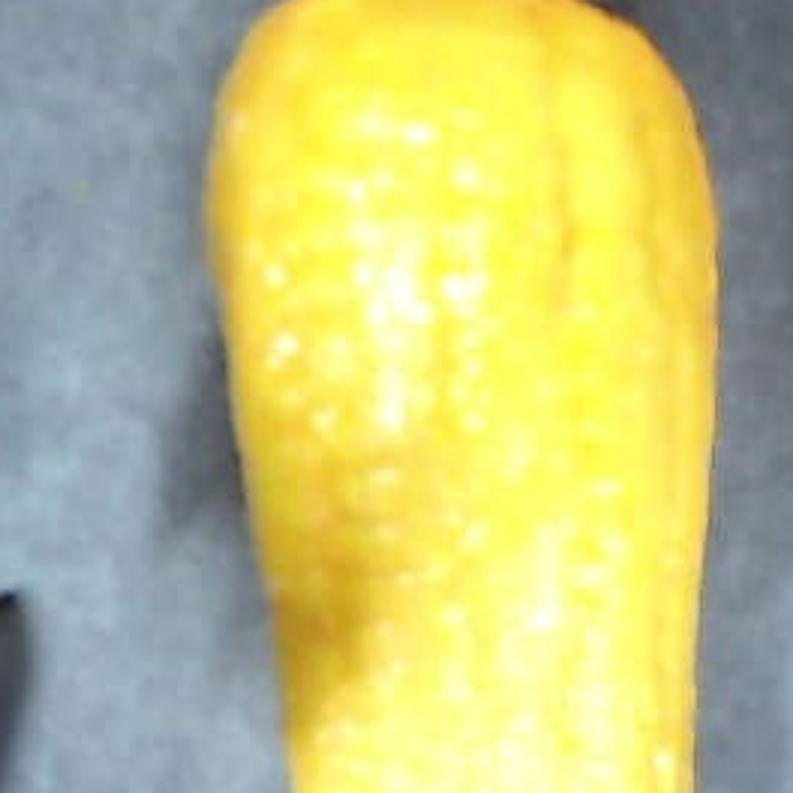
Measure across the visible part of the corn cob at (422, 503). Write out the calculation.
Real size ≈ 3.9 cm
Edge pixels: (251, 511), (710, 491)
Size in pixels = √((710 − 251)² + (511 − 491)²) = 459 px
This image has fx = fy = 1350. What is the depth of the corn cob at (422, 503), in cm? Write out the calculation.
Distance = focal length × real size / size in pixels = 1350 × 3.9 / 459 = 11.5 cm
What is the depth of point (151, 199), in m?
0.141
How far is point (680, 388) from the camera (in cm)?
10.9
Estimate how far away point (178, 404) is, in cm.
14.6
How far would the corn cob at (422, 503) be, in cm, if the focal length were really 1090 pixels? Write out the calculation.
Distance = focal length × real size / size in pixels = 1090 × 3.9 / 459 = 9.3 cm
